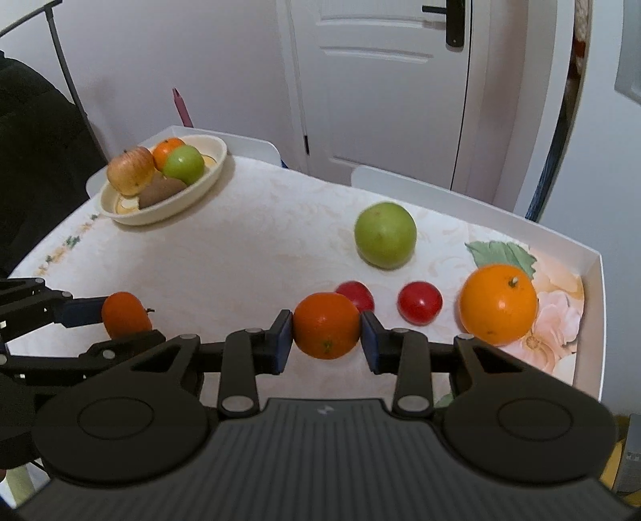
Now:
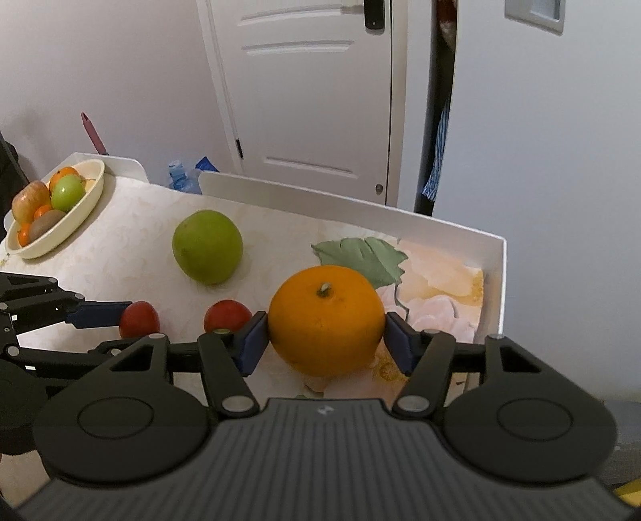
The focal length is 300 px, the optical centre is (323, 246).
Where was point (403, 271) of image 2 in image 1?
[534, 271]
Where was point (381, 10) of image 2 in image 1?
[462, 30]
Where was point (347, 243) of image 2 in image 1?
[495, 245]
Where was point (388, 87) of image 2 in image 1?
[461, 104]
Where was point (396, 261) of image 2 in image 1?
[529, 262]
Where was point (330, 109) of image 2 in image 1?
[403, 117]
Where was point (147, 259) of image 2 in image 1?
[303, 240]
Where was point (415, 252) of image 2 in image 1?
[540, 257]
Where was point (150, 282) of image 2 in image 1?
[314, 262]
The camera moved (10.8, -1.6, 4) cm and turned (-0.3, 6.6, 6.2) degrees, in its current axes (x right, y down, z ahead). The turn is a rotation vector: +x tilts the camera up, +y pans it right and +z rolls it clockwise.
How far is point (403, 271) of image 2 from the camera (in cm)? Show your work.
Match in image 1: (534, 271)
Lens distortion: too large to triangulate
Estimated depth: about 19.7 cm
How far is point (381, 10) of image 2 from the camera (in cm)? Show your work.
Match in image 1: (462, 30)
Lens distortion: too large to triangulate
Estimated depth: about 70.9 cm
